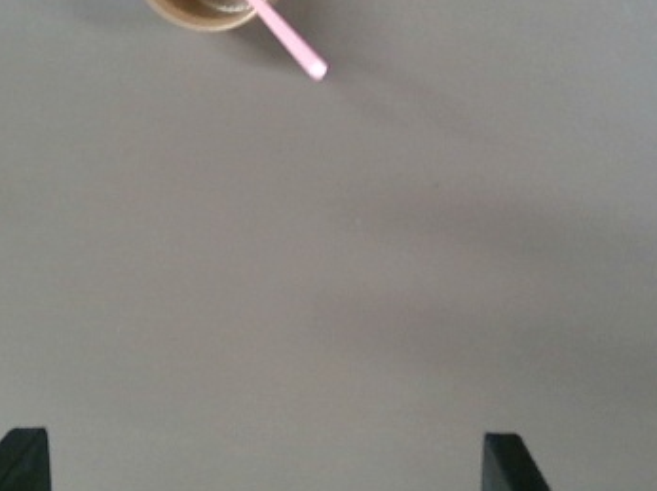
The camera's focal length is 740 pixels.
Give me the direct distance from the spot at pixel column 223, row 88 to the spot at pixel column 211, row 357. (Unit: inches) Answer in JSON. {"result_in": 9}
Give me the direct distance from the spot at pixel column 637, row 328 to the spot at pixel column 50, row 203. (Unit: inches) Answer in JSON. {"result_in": 19}
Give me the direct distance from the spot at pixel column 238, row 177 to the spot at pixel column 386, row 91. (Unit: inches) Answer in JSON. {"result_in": 5}
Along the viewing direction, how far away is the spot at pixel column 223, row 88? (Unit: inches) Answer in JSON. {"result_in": 21}
